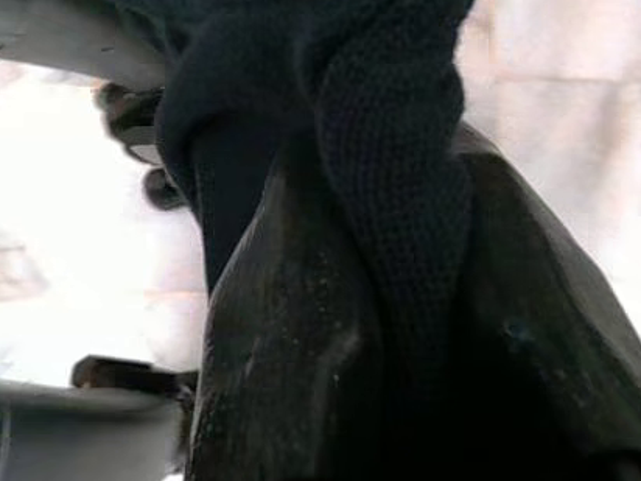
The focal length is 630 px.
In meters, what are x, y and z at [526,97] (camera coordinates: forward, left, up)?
(0.837, -0.279, 0.193)

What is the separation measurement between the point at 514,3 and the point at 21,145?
2.399 ft

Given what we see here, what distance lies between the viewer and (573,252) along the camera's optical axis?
61 millimetres

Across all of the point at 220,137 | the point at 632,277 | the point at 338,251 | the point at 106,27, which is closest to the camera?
the point at 338,251

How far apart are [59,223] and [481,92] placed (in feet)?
1.977

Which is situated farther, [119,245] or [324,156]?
[119,245]

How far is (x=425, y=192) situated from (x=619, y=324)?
0.90 inches

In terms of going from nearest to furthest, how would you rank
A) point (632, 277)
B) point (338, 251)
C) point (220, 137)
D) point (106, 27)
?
1. point (338, 251)
2. point (220, 137)
3. point (106, 27)
4. point (632, 277)

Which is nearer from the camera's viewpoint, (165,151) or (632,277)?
(165,151)

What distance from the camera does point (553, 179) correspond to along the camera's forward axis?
81.5 centimetres

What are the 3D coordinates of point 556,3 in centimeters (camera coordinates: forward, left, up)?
(85.6, -33.1, 33.1)

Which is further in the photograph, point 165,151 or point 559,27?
point 559,27

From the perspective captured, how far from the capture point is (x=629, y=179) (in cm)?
80.7

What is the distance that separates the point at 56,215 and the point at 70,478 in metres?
0.620

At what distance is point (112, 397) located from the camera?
1.275ft

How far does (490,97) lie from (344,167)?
835mm

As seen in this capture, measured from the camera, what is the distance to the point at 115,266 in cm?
83.6

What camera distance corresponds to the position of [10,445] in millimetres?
274

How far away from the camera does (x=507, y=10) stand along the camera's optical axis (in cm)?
86.1

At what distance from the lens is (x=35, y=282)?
0.845m

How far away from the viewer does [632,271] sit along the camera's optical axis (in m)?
0.787

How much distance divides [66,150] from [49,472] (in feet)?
2.207

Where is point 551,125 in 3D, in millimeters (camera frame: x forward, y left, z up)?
(827, -307, 153)
